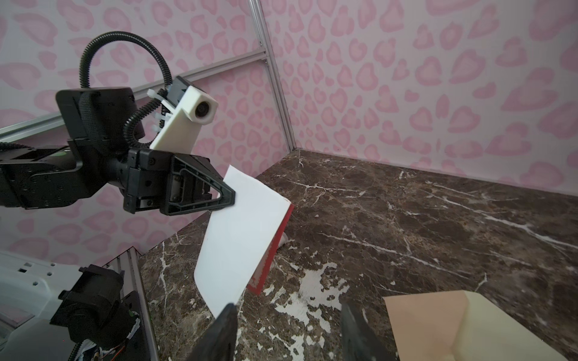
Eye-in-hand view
Input: To find the envelope at (438,328) in the image after spotting the letter at (238,238), should I look right or left?
Output: right
Input: From the camera's view, which of the two is not the rightmost: the letter at (238,238) or the envelope at (438,328)?
Output: the letter
Input: If you crop this photo a little at a time from the bottom edge, which of the envelope at (438,328) or the letter at (238,238) gets cut off first?
Output: the envelope
